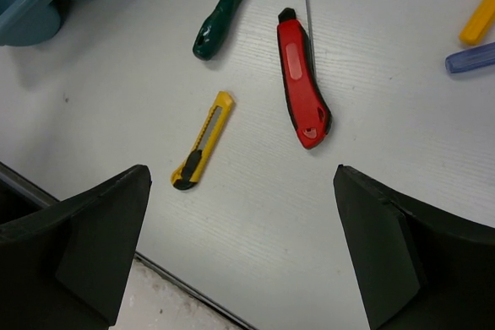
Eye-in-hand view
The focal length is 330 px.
Input: Would the blue screwdriver at (x=480, y=56) be right of centre in a horizontally flipped copy of this image?
Output: no
Input: If x were measured rightward from the left edge, which of the orange screwdriver at (x=485, y=9) and the image centre would have the higher x, the object or the centre?
Output: the object
Input: If the camera image were accidentally flipped horizontally twice, which side of the gripper would the orange screwdriver at (x=485, y=9) be on, left or right?
Output: right
